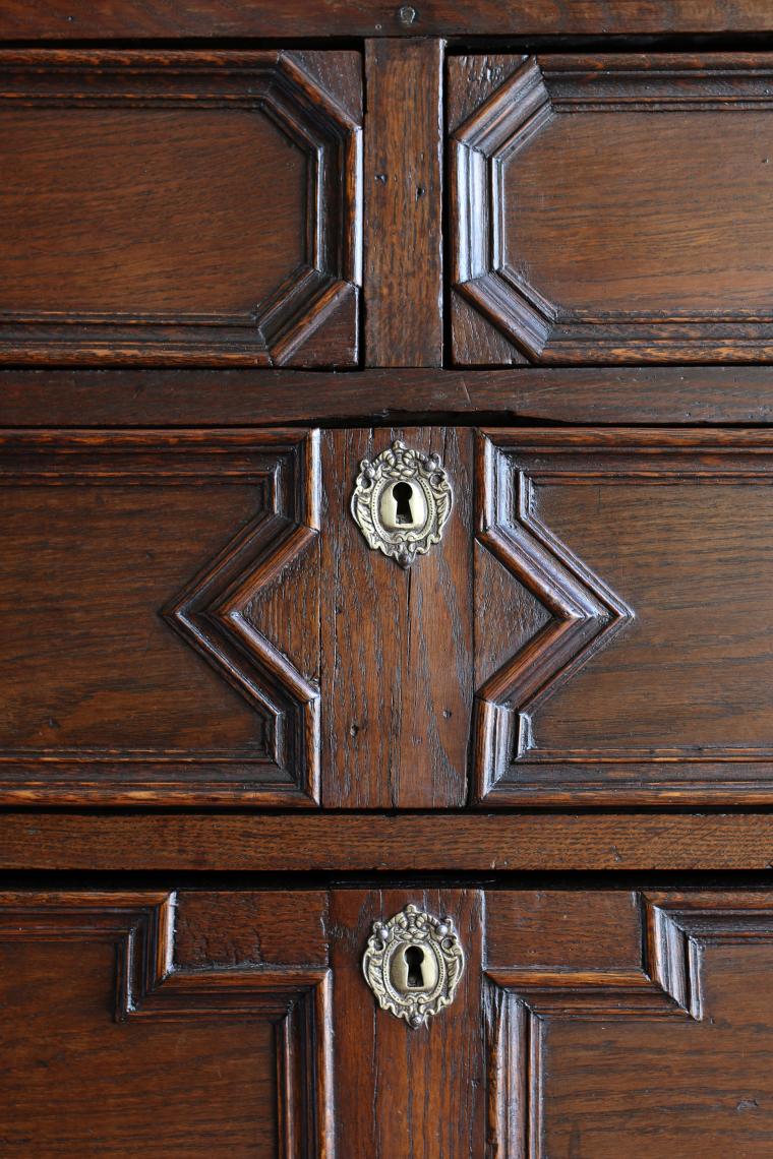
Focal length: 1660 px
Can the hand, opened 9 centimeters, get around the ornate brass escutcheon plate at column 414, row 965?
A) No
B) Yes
B
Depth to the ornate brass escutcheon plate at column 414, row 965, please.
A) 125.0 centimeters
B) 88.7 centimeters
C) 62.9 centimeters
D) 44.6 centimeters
B
